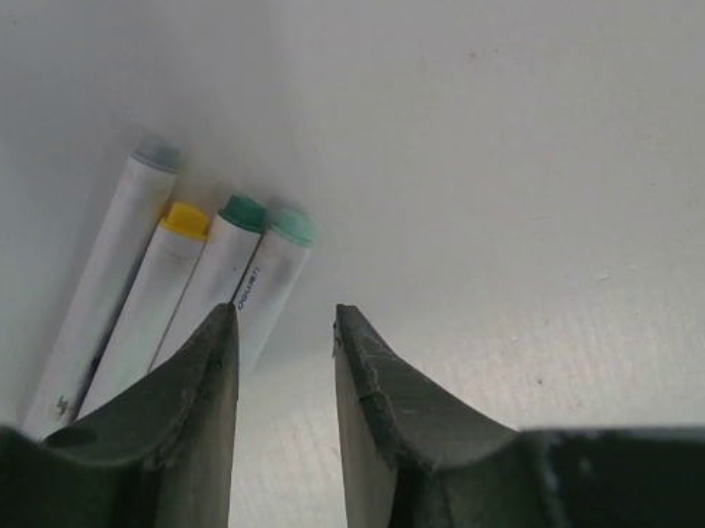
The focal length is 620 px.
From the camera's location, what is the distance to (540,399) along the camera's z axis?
7.36 inches

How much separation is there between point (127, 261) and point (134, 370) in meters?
0.029

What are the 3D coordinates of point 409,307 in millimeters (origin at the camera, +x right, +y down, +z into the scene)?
(16, 12, 176)

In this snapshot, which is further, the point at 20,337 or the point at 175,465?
the point at 20,337

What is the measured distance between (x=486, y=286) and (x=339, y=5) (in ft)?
0.283

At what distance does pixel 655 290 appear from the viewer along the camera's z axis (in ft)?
0.611

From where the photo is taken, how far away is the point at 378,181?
0.553 ft

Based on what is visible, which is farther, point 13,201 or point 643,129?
point 643,129

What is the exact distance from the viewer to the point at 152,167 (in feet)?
0.504

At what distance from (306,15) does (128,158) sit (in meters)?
0.059

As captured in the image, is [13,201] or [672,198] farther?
[672,198]

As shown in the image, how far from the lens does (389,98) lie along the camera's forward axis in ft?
0.541

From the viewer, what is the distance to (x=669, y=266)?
18.6 cm

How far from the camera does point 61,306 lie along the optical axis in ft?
0.526

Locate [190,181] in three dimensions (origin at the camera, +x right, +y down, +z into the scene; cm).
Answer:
(-4.3, -2.2, 16.0)

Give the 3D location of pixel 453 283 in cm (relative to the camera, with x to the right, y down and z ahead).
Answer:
(2.8, 0.5, 17.7)

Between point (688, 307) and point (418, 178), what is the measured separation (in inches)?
3.52

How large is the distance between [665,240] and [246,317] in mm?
121

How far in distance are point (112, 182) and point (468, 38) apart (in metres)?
0.102

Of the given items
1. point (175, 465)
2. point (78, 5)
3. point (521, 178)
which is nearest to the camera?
point (175, 465)

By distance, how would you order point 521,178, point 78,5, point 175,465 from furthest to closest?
1. point 521,178
2. point 78,5
3. point 175,465

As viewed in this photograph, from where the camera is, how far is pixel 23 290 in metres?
0.158

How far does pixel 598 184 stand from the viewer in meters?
0.178
